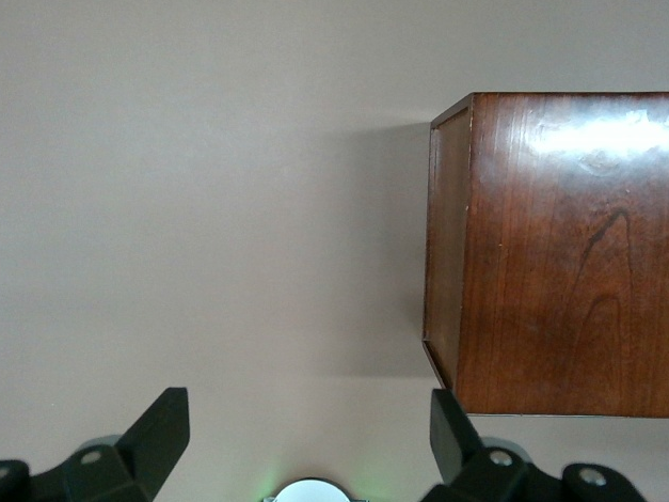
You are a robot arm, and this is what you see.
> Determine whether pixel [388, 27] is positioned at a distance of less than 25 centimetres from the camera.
No.
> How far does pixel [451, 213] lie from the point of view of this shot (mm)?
482 millimetres.
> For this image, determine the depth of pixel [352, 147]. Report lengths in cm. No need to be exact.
62 centimetres.
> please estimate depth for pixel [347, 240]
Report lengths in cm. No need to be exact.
65 centimetres.
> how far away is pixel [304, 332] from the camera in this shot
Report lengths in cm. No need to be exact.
67 centimetres.
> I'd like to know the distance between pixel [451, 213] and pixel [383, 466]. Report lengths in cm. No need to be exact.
48 centimetres.
